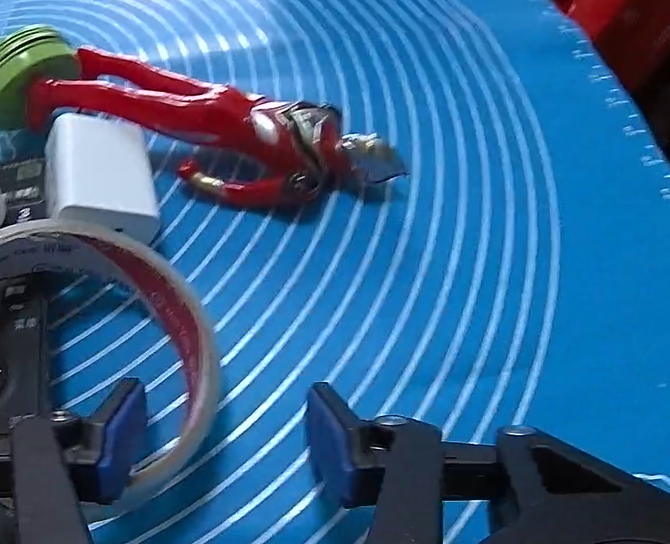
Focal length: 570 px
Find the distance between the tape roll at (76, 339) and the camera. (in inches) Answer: 6.8in.
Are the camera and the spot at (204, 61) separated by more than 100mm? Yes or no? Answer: Yes.
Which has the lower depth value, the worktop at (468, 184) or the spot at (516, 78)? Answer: The worktop at (468, 184).
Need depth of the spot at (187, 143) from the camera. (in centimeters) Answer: 22.3cm.
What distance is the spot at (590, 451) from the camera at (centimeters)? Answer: 17.0cm.
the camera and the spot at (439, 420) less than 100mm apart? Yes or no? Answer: No.
